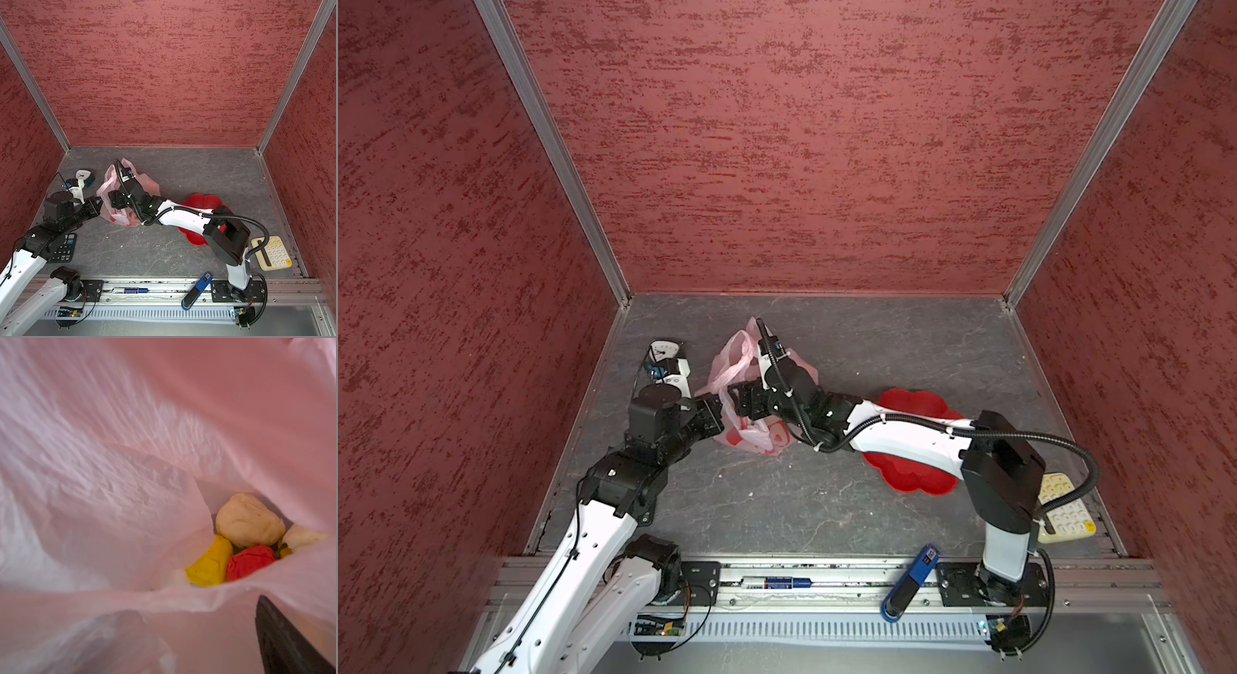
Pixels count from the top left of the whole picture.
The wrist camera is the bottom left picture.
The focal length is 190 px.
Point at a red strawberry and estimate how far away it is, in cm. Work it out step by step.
Position in the image: (249, 562)
Edge pixels: (226, 572), (272, 550)
Apparent span = sqrt((272 - 226)**2 + (572 - 550)**2) = 51 px
Real span ~ 5.7 cm
Distance from the camera = focal length * real span / apparent span = 190 * 5.7 / 51 = 21.2 cm
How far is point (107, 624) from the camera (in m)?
0.08
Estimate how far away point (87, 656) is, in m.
0.07
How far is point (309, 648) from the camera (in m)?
0.06
